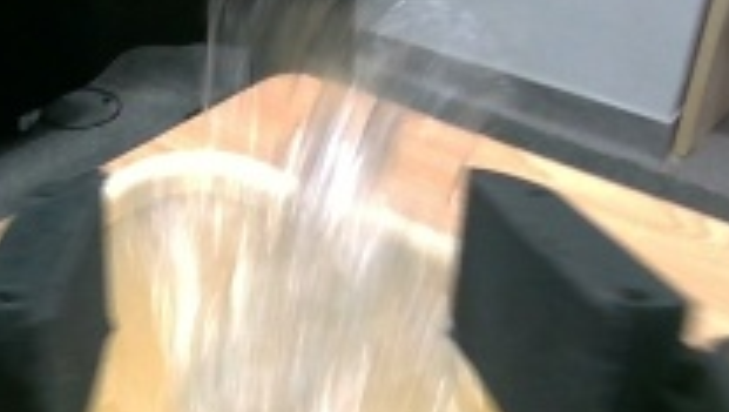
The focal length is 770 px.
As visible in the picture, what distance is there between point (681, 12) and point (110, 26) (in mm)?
1116

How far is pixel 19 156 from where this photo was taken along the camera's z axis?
1.587m

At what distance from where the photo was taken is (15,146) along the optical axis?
1.619 m

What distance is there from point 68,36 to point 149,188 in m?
1.496

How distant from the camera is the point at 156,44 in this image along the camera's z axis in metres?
1.736

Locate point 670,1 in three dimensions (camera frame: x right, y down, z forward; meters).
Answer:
(0.526, -0.361, 1.454)

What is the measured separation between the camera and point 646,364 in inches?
3.10

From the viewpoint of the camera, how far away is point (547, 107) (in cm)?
169.5

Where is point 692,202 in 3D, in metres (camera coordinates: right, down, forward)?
(0.565, -0.008, 1.484)

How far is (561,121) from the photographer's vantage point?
5.545ft

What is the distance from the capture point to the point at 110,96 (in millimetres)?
1778

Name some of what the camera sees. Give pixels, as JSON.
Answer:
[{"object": "bag", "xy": [301, 286]}]

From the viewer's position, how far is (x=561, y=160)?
62.24 inches
